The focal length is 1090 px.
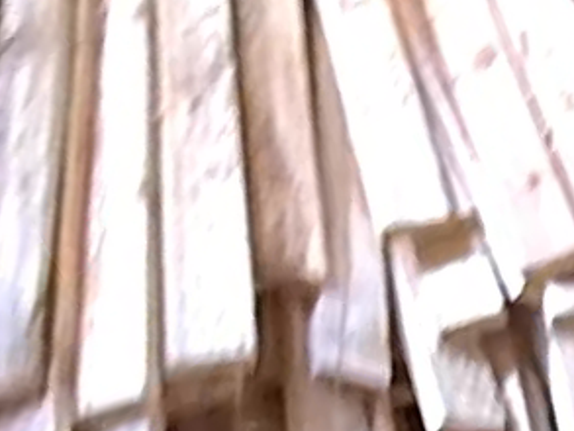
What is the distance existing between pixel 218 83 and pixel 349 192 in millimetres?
124

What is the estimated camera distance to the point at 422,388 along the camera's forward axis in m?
0.75

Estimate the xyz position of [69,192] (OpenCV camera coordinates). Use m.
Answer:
(-0.139, -0.015, 0.736)

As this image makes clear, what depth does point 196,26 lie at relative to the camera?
0.83 m

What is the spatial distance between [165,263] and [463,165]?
25.1cm

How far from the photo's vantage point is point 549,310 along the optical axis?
2.408 feet

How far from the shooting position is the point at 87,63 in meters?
0.81

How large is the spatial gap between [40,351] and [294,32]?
1.136ft

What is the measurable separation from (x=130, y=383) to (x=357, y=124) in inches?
11.19

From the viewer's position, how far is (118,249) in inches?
28.19

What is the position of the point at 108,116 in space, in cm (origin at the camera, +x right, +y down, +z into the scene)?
(-12.2, -7.0, 78.4)

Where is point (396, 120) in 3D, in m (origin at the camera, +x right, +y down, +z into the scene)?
(0.084, -0.073, 0.828)

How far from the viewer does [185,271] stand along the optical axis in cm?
70.1

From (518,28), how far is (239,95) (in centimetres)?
23.4

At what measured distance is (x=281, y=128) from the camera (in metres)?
0.81

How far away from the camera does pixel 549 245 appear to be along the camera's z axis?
74.2 cm

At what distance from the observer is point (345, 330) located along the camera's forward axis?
73.5cm
